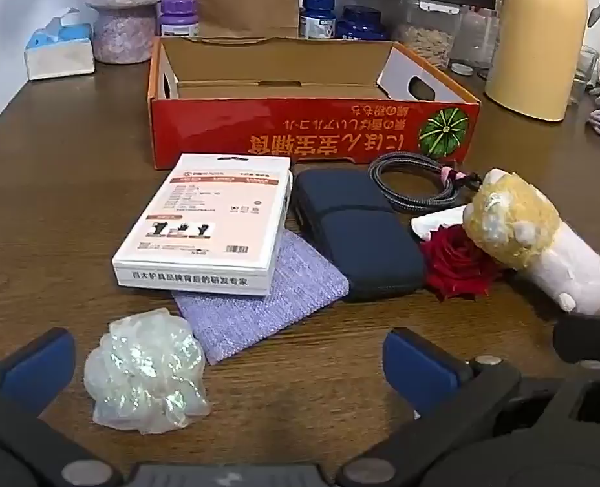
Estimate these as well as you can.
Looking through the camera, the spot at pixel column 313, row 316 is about 12.0 inches away.
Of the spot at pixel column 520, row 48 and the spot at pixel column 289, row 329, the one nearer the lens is the spot at pixel column 289, row 329.
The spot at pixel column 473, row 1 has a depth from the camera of 27.5 inches.
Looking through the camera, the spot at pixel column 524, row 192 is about 11.3 inches away.
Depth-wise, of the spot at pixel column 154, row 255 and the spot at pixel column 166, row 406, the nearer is the spot at pixel column 166, row 406.
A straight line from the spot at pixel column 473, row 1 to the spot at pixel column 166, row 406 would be 30.3 inches long.
